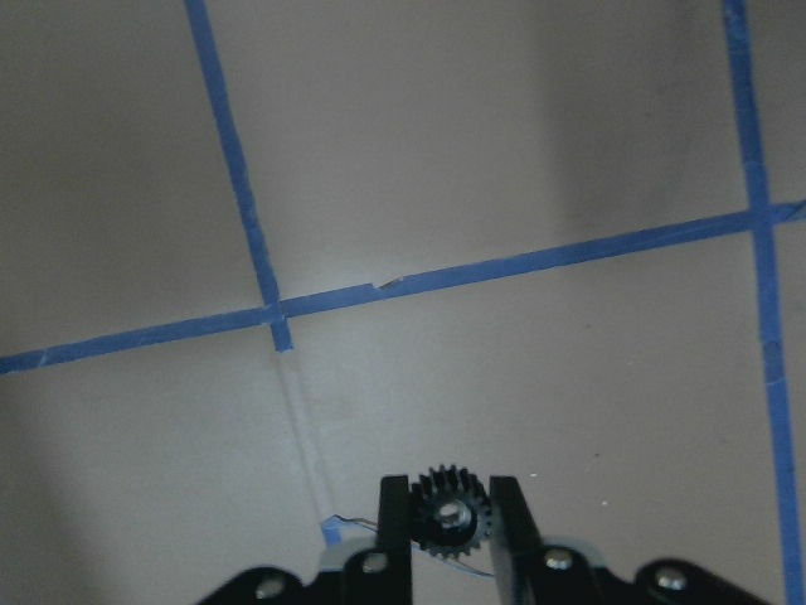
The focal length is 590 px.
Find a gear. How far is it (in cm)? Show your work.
Pixel: (451, 513)
Opposite edges: (450, 466), (450, 556)
Apparent span = 556 - 466 = 90 px
Physical span ≈ 2.3 cm
Depth = focal length × physical span / apparent span = 590 × 2.3 / 90 = 15.1 cm
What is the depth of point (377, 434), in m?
0.322
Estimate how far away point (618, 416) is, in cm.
30.8
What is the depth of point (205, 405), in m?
0.327
